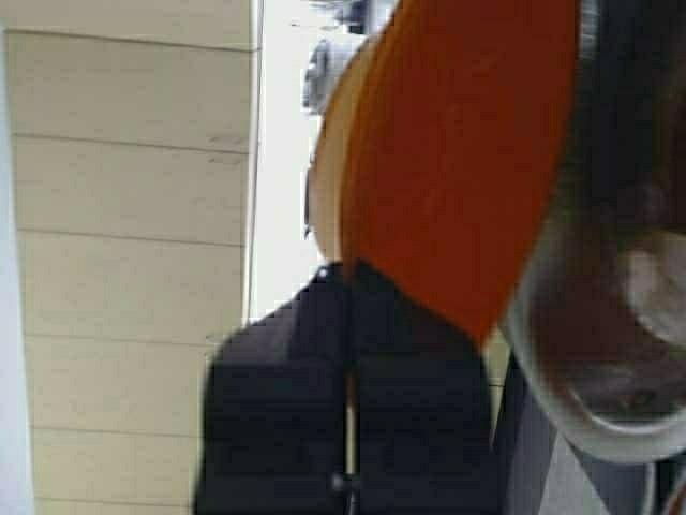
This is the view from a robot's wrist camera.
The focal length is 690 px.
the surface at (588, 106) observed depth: 234 millimetres
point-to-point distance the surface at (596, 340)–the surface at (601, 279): 22 millimetres
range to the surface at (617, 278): 233 millimetres
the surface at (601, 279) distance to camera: 239 millimetres
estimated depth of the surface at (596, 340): 242 millimetres
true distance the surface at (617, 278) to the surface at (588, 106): 59 millimetres
